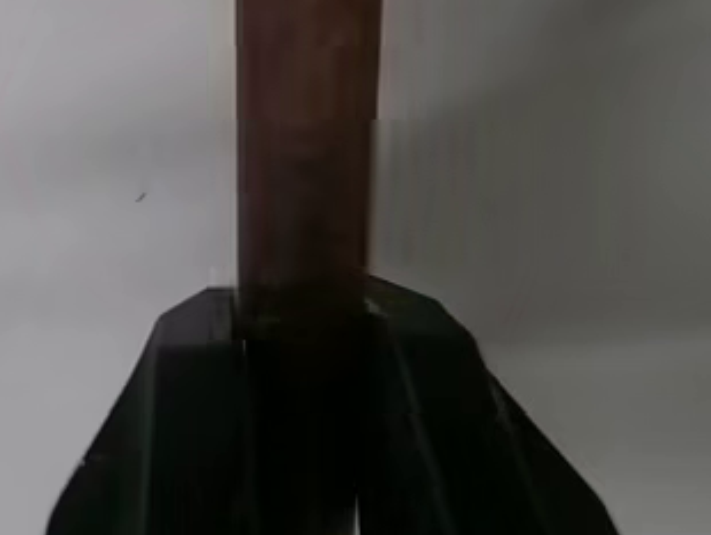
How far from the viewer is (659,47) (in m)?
0.113

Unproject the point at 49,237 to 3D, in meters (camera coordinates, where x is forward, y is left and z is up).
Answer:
(0.131, 0.046, 0.004)

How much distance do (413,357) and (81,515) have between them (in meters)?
0.030

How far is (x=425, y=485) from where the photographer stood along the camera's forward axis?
6.8 cm

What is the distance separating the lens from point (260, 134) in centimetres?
7.7

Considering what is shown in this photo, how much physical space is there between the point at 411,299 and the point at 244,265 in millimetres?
16

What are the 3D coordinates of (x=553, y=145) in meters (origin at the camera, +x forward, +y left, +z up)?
(0.115, -0.024, 0.015)

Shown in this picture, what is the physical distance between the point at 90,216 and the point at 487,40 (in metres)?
0.060

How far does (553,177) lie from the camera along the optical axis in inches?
4.57

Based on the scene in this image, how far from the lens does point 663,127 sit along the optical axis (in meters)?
0.116

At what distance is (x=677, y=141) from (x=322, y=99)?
5.8 centimetres

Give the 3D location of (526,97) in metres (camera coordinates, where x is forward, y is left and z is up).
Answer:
(0.113, -0.020, 0.020)

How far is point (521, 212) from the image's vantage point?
0.117m

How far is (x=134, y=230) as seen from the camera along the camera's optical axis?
12.8cm

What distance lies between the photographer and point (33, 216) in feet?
0.427

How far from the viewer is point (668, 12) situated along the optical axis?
0.111m

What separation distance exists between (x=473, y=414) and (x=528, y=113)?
5.2cm

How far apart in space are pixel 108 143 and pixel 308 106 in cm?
5.9
